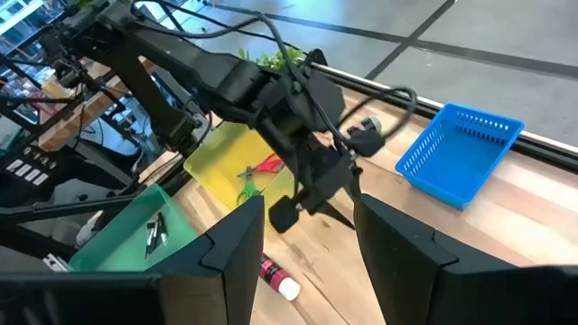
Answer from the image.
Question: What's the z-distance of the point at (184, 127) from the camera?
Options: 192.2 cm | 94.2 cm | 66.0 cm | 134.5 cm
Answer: 66.0 cm

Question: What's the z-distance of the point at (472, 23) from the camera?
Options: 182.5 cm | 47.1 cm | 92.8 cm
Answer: 182.5 cm

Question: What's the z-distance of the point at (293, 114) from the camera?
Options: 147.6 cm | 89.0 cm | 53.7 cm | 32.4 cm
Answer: 32.4 cm

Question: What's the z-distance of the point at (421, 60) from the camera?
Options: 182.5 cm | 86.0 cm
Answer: 182.5 cm

